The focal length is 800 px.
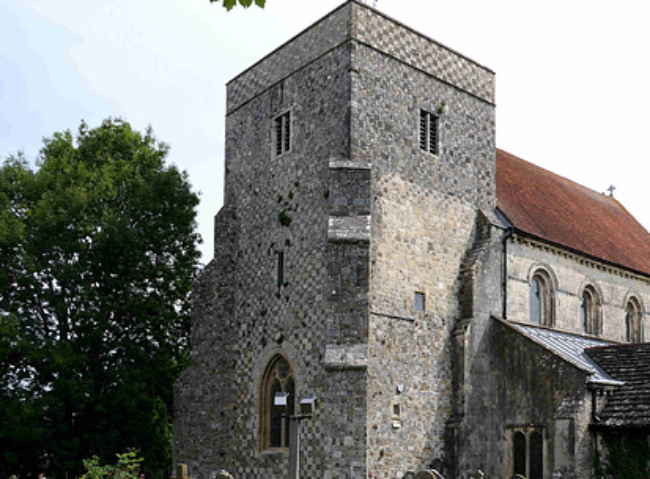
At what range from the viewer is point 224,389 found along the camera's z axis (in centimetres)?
2375

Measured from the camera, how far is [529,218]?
25.7m

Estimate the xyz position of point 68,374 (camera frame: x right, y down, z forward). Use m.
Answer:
(-7.78, 4.08, 24.66)

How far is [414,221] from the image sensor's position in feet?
72.3

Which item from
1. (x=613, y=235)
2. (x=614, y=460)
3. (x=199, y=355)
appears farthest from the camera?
(x=613, y=235)

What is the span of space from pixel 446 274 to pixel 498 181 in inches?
209

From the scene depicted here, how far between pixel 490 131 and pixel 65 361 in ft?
47.5

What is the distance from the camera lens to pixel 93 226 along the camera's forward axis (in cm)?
2553

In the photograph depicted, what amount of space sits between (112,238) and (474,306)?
11562mm

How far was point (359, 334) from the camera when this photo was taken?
20.0 metres

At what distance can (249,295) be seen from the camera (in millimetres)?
23854

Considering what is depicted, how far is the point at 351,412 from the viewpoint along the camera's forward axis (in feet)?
64.1

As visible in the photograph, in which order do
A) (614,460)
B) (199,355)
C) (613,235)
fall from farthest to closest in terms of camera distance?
(613,235) > (199,355) > (614,460)

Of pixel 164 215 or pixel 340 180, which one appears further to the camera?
pixel 164 215

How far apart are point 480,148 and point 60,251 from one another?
44.6ft

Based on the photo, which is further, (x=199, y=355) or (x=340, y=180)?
(x=199, y=355)

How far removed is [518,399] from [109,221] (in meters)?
13.7

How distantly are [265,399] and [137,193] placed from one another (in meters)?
9.04

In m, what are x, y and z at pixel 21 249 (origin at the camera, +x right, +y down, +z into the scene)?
(-9.48, 0.31, 25.30)

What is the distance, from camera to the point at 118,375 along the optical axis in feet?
83.0

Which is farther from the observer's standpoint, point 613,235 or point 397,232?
point 613,235

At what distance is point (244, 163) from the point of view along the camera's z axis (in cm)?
2490

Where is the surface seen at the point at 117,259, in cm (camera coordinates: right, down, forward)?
(-670, 63, 2609)
